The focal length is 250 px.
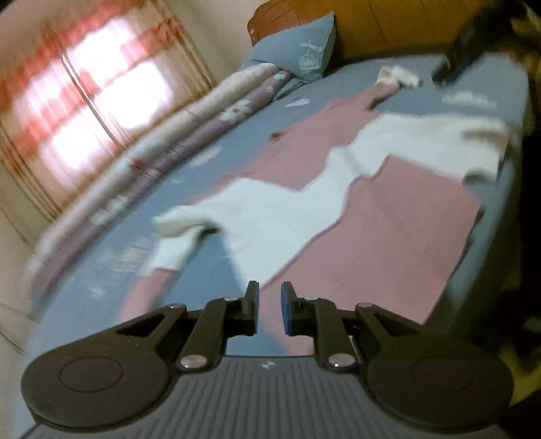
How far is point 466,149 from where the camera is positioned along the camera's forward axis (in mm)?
271

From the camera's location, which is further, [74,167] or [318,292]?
[74,167]

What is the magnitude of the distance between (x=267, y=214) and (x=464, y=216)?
0.918 ft

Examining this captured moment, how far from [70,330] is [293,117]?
2.991ft

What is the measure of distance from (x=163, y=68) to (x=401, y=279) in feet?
8.78

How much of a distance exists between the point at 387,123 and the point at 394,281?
1.134 feet

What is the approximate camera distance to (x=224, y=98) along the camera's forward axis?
1.05m

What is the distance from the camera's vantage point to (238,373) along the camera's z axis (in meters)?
0.06

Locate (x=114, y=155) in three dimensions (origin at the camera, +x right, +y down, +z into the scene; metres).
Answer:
(-1.475, -0.709, 2.040)

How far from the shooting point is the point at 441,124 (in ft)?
1.06

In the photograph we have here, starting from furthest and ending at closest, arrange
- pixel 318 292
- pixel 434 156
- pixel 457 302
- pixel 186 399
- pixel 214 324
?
pixel 434 156 → pixel 318 292 → pixel 457 302 → pixel 214 324 → pixel 186 399

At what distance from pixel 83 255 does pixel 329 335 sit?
1.17m

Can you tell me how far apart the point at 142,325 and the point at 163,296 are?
329mm

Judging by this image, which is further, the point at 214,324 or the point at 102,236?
the point at 102,236

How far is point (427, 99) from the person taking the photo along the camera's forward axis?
1.421ft

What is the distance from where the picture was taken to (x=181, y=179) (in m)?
0.86

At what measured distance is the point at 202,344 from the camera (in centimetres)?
6.9

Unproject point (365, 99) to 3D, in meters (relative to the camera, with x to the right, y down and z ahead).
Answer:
(0.246, -0.328, 0.543)

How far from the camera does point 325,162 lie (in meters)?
0.43

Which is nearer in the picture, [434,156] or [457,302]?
[457,302]

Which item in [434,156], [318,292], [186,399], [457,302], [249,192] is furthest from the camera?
[249,192]

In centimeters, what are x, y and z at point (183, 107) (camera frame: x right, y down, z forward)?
(-84.8, -122.2, 223.1)

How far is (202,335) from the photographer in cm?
7.5
